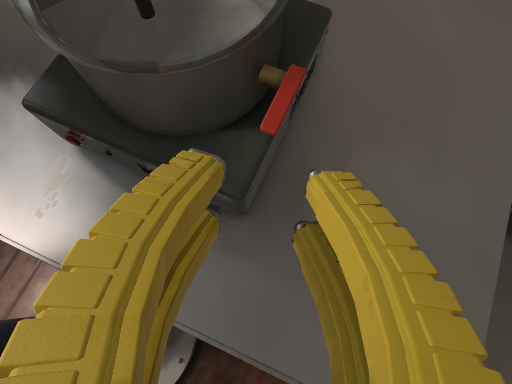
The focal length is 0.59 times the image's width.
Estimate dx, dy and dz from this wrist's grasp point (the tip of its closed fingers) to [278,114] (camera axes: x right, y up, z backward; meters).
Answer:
(0.014, 0.064, -0.081)

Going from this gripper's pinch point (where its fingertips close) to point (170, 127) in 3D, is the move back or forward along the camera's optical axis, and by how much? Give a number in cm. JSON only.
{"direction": "forward", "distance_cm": 13.2}

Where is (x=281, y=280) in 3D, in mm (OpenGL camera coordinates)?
(28, -95, -331)

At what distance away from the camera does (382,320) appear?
7.4cm

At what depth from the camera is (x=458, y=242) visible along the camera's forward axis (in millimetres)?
344

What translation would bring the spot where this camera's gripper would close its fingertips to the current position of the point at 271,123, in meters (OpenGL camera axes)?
(0.009, 0.057, -0.078)

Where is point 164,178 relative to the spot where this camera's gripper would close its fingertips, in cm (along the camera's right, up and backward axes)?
(-3.6, 1.1, 3.3)

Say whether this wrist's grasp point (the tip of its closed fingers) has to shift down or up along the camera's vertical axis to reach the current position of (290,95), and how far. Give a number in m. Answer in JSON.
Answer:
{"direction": "up", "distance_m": 0.080}

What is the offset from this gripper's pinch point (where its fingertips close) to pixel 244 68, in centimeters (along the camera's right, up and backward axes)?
(-1.1, 10.3, -9.4)

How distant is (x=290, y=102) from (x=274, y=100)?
0.48 inches

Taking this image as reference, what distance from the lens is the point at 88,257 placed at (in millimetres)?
76

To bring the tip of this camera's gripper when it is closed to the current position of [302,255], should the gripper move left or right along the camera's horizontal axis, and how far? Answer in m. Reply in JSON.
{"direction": "right", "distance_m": 0.019}

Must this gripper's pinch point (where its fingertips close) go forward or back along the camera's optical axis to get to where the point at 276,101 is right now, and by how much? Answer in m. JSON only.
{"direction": "forward", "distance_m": 0.084}

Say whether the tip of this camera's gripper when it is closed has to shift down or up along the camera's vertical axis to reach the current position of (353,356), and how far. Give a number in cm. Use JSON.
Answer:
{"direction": "down", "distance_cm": 4.6}

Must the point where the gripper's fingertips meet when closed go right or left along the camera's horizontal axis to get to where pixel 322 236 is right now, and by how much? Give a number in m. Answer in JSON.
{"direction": "right", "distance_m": 0.029}

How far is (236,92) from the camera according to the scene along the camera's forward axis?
10.25 inches

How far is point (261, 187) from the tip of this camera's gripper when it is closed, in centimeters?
21.6

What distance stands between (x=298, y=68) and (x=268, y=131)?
0.060 metres

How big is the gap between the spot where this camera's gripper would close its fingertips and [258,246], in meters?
0.202

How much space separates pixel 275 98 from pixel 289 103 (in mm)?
11
